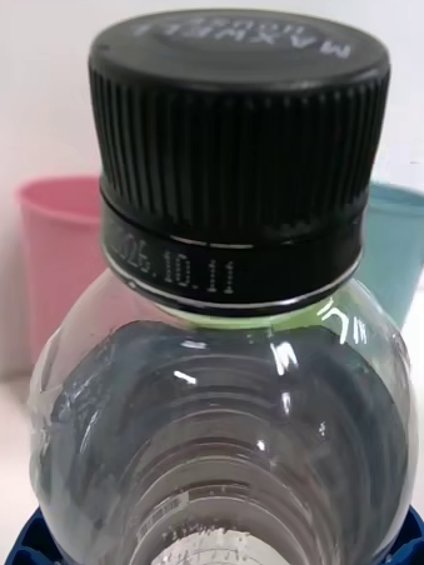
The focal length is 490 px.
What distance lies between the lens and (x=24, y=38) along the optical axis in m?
0.441

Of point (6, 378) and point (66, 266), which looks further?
point (6, 378)

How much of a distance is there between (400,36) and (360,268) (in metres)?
0.325

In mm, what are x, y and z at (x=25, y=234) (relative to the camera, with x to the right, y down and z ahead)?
(-146, -37, 396)

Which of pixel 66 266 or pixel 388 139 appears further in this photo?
pixel 388 139

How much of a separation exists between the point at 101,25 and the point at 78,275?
0.806ft

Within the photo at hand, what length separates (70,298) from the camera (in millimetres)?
387

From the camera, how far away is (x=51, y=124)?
0.476 metres

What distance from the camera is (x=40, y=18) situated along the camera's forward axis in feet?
1.452

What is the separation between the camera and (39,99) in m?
0.463

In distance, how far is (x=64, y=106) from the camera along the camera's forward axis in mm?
476

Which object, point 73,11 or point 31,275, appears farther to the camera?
point 73,11

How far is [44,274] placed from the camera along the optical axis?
15.36 inches

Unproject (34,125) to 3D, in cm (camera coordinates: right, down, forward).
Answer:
(-16.3, -14.3, 46.9)

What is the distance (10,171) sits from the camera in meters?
0.473

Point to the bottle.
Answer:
(224, 449)

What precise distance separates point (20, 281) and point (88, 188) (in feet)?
0.401

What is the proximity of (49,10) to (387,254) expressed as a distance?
1.350 feet
